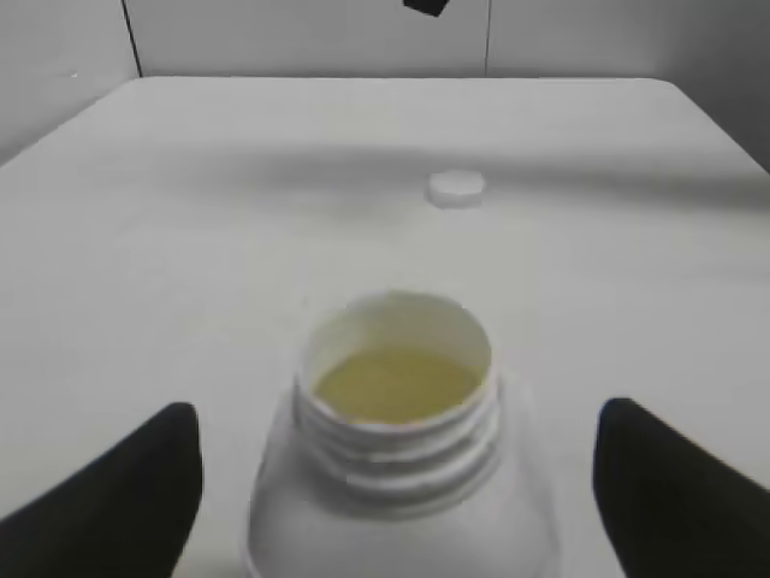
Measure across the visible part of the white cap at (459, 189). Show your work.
Actual size ≈ 3.8 cm
Endpoints: (427, 189), (484, 189)
Size in the image = 484 - 427 = 57 px
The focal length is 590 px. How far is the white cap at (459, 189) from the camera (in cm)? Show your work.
Depth = focal length × actual size / size in the image = 590 × 3.8 / 57 = 39.3 cm
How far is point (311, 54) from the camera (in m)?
0.61
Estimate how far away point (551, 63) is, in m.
0.60
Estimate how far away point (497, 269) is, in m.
0.33
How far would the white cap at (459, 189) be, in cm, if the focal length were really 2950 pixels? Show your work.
Depth = focal length × actual size / size in the image = 2950 × 3.8 / 57 = 196.7 cm
